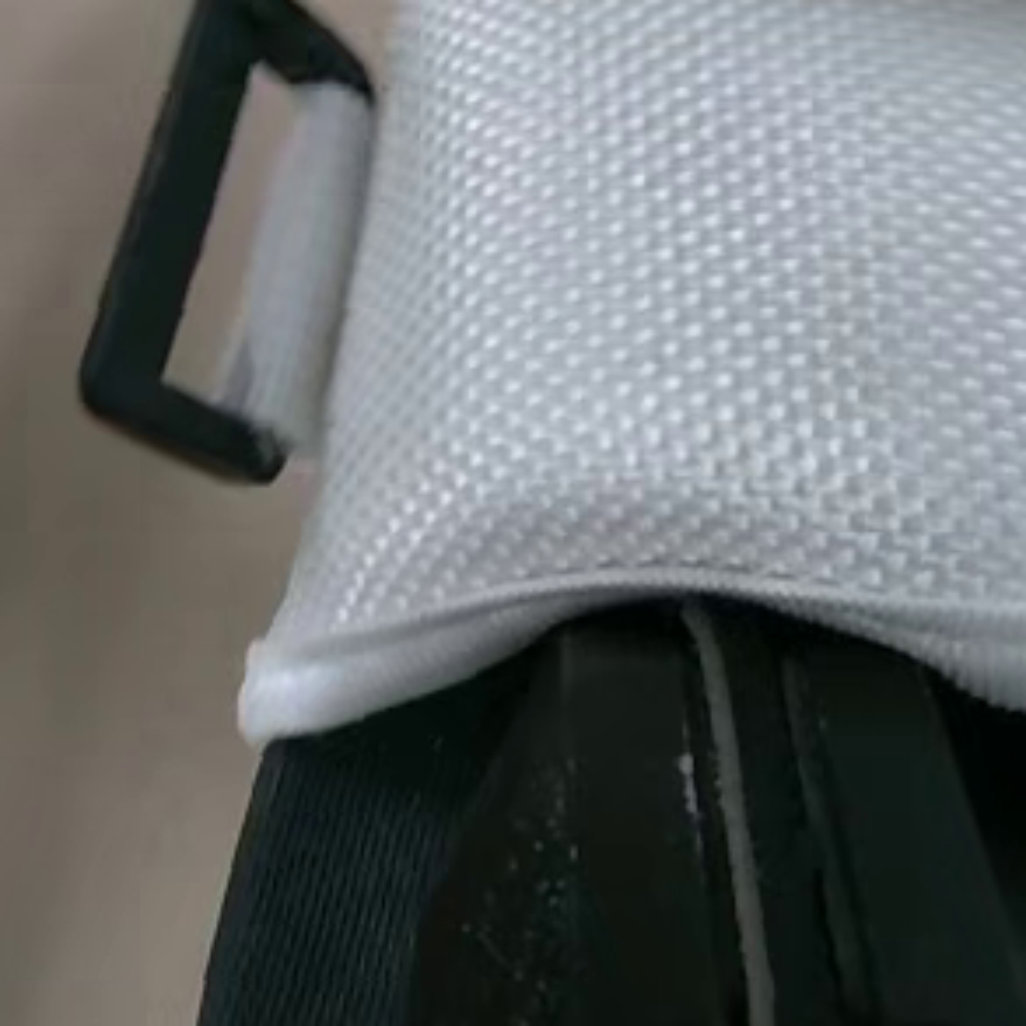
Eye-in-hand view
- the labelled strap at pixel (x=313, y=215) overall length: 2 cm
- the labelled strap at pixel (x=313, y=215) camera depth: 9 cm
